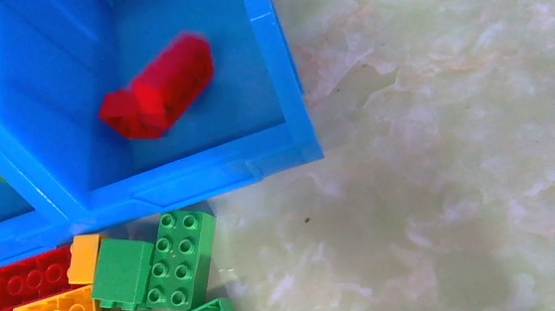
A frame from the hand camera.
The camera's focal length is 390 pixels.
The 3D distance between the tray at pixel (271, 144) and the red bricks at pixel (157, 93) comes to 9.0 cm.
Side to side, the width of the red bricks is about 3.8 cm.
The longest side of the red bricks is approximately 9.0 cm.
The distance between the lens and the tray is 21.0 cm.
